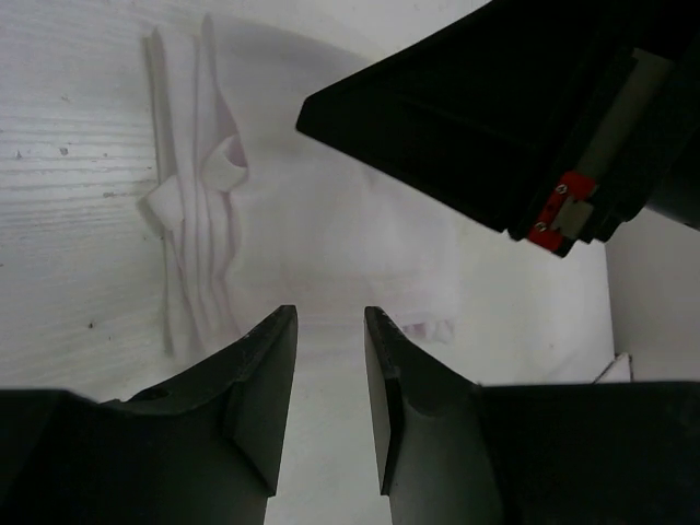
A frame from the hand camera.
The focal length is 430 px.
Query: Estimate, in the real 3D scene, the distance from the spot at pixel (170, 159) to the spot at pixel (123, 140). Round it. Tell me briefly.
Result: Roughly 2 cm in a straight line.
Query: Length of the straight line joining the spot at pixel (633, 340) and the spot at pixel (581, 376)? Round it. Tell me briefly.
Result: Looks like 19 cm.
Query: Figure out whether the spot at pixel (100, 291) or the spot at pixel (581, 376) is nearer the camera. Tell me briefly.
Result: The spot at pixel (100, 291), it seems.
